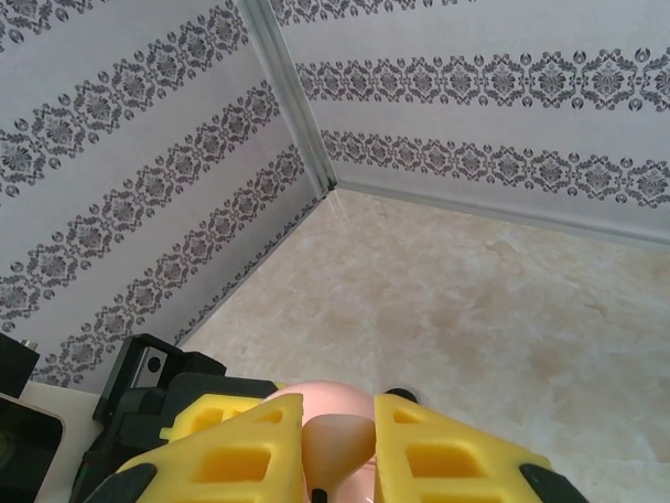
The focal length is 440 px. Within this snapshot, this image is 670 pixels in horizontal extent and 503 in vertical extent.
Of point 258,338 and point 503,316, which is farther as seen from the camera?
point 258,338

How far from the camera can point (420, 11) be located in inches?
22.13

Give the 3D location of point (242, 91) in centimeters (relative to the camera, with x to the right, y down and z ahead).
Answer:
(-15.9, -27.6, 74.7)

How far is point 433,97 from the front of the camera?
639 mm

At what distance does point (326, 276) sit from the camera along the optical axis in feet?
2.303

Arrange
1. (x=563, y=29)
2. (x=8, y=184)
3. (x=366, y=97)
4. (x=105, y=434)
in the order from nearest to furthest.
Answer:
(x=105, y=434) < (x=563, y=29) < (x=8, y=184) < (x=366, y=97)

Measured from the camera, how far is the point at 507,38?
517 mm

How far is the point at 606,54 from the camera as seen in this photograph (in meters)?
0.465

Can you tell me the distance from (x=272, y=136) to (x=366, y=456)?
30.92 inches

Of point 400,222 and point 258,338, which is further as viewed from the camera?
point 400,222

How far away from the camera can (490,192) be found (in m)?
0.693

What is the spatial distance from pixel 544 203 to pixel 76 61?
2.211 feet

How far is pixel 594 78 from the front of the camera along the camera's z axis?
0.488 m

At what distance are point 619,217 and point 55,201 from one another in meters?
0.759

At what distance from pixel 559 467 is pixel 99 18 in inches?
29.30

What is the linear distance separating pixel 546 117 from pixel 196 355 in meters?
0.541

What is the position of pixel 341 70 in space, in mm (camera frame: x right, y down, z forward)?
(10, -299, 715)

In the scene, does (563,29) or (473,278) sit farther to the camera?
(473,278)

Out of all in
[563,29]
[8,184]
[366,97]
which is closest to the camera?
[563,29]

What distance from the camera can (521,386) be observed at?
473 millimetres

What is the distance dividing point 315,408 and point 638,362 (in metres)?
0.476

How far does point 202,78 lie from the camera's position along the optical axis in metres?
0.687

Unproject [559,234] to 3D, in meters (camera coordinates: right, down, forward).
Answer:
(0.317, -0.024, 0.609)
